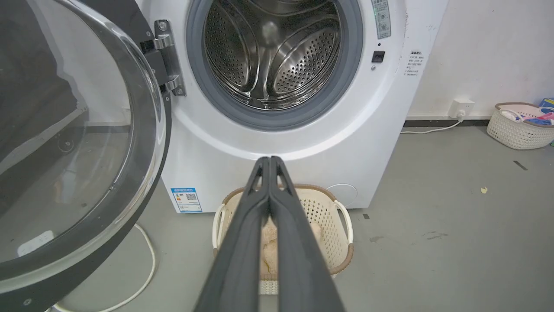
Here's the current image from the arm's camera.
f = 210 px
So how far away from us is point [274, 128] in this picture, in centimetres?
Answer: 50.2 cm
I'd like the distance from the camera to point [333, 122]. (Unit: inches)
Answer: 19.5 in
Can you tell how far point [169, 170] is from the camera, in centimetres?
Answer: 54.1 cm
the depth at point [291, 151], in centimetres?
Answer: 53.6 cm
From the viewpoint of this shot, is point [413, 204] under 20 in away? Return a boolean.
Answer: false
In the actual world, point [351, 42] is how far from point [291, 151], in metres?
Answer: 0.272 m
